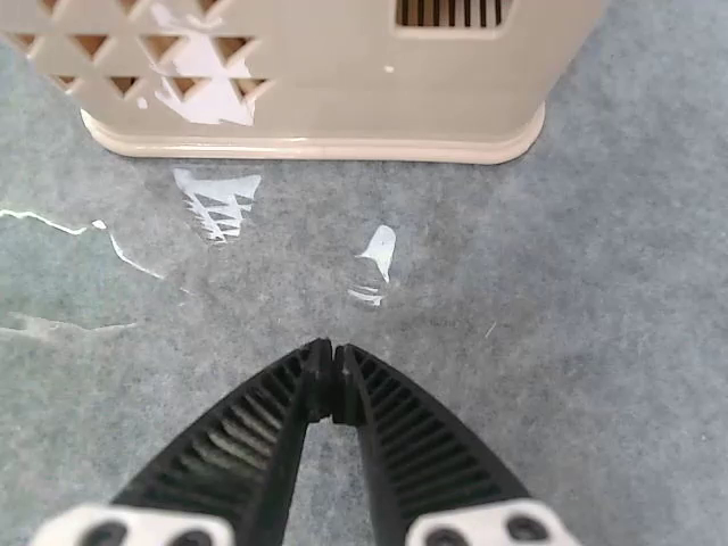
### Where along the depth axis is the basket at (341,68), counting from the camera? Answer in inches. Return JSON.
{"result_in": 4.9}

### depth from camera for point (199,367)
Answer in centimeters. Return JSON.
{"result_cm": 15.4}

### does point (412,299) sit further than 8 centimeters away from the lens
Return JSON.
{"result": true}

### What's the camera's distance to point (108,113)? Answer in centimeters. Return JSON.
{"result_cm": 14.9}

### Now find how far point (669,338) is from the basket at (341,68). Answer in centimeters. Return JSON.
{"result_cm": 12.2}

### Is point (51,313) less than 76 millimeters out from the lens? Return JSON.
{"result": false}

